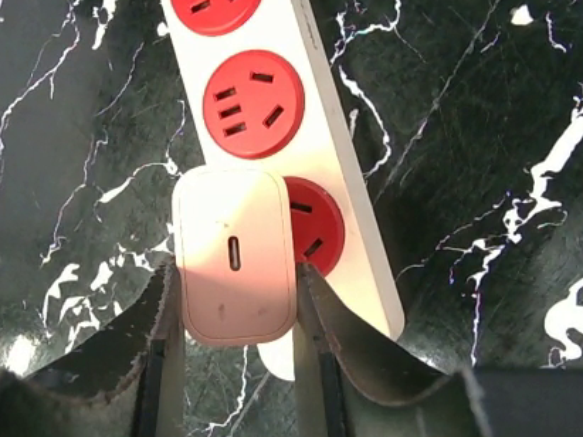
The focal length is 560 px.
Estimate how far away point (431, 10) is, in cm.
19.2
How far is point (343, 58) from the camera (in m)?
0.205
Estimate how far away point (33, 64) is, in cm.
26.1
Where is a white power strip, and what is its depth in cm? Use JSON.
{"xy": [280, 27], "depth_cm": 18.3}
